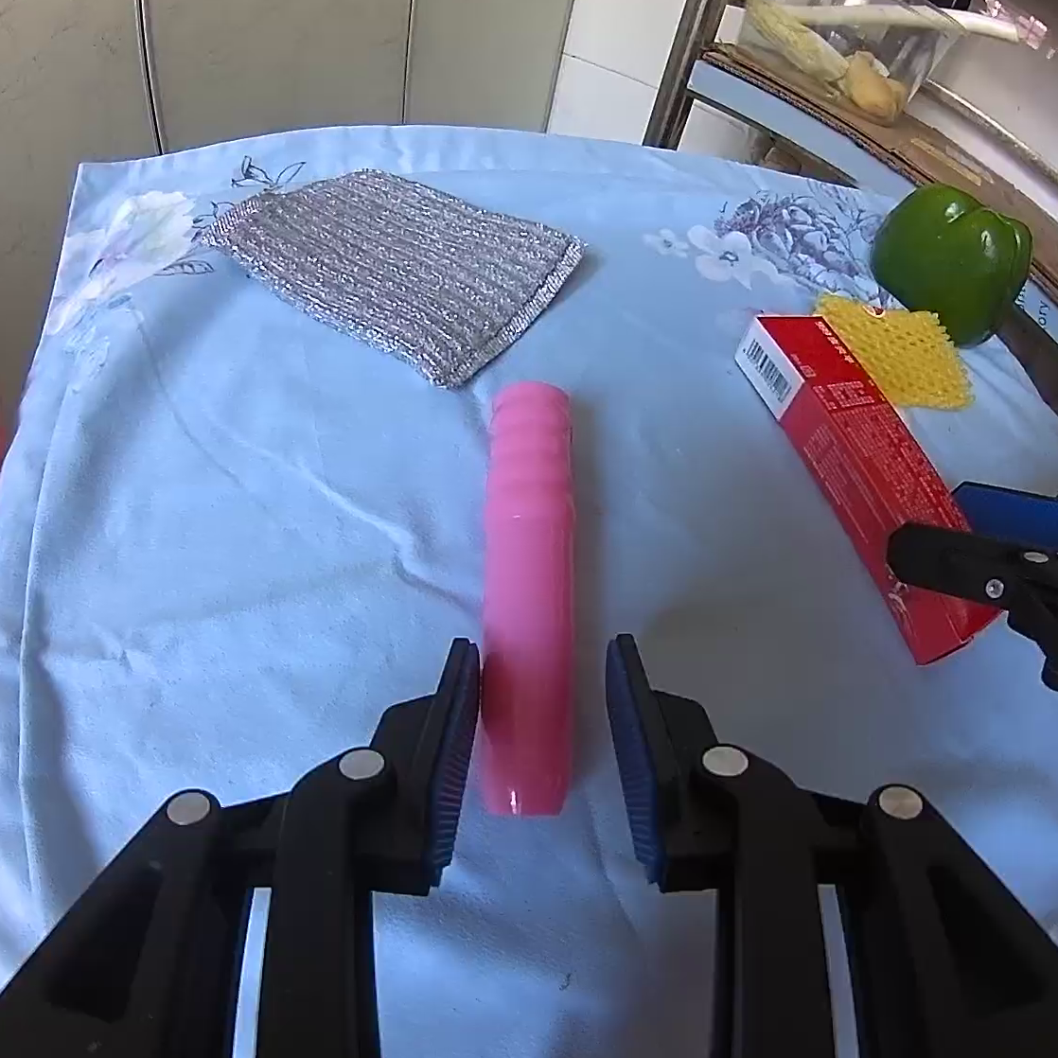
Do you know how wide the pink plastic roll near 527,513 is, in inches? 0.8 in
